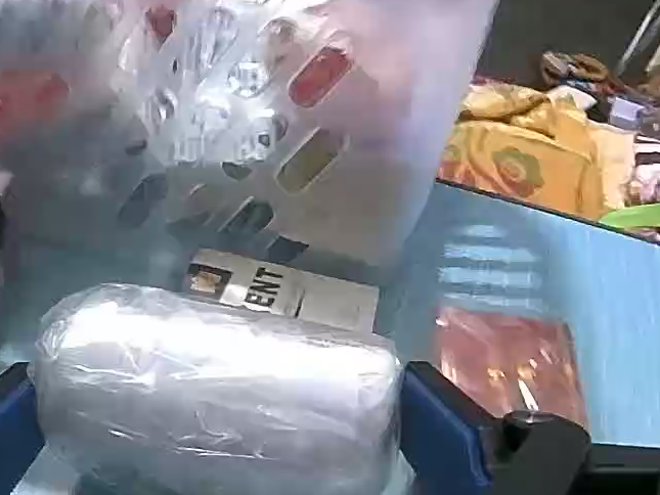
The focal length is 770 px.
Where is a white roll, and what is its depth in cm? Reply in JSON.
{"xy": [262, 419], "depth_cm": 12.0}
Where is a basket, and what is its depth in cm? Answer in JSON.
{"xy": [200, 37], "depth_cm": 20.5}
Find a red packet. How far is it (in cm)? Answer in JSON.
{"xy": [513, 364], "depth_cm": 18.4}
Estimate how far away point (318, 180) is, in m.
0.219
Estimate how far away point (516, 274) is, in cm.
26.6
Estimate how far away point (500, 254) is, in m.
0.278
